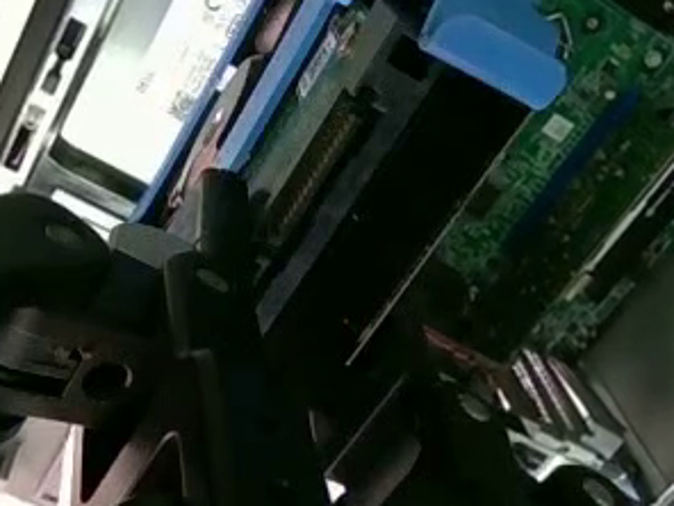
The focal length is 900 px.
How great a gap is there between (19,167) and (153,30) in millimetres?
69

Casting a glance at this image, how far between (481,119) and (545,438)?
0.306 metres

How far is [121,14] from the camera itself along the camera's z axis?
311mm

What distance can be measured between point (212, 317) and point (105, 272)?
1.5 centimetres

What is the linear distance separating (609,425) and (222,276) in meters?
0.386

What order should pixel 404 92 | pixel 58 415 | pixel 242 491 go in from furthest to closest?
1. pixel 404 92
2. pixel 58 415
3. pixel 242 491

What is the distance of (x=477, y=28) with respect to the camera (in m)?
0.121

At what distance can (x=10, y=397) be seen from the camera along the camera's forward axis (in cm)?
10.5

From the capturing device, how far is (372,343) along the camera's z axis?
140mm

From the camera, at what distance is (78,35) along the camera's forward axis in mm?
304

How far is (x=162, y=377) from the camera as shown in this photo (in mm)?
106

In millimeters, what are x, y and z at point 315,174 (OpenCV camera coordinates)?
(-4, -11, 136)

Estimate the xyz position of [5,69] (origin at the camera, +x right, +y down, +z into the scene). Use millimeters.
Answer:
(-112, -62, 299)

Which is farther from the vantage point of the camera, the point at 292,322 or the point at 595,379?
the point at 595,379

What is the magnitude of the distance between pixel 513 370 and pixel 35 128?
0.941ft

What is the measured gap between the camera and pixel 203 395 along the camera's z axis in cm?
9.1

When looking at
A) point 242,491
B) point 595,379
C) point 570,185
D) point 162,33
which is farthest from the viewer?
point 595,379

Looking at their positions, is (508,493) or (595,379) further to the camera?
(595,379)

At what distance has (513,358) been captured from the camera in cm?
47.9

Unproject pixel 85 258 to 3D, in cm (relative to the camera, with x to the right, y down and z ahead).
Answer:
(-3.1, 0.1, 10.7)

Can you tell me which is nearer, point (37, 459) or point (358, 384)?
point (358, 384)

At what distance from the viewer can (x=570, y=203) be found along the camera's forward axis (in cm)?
48.4

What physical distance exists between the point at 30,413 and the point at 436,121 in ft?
0.219
